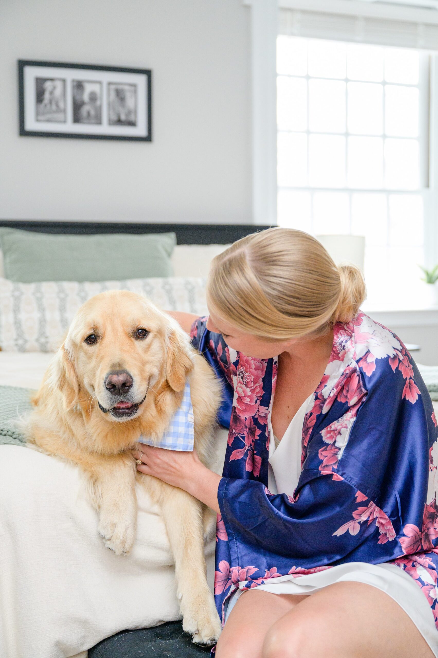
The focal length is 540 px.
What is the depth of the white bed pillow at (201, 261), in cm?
313.9
